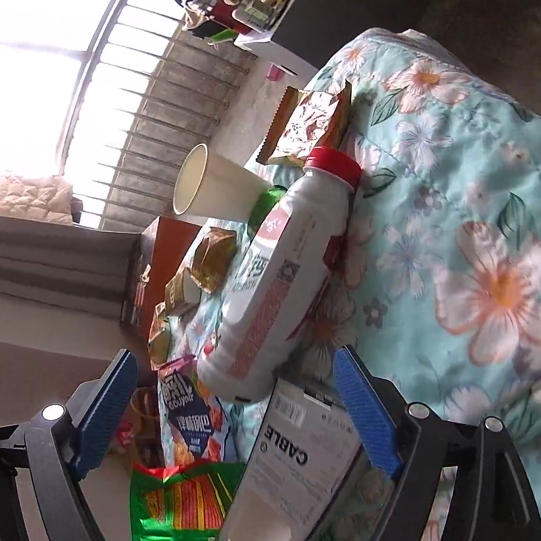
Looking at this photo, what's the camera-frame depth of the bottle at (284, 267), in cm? Around 18.5 centimeters.
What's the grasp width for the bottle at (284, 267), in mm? Probably around 59 millimeters.
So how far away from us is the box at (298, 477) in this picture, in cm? It's about 14.9 centimeters away.
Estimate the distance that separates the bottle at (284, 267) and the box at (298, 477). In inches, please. Best guess: 5.4 inches.
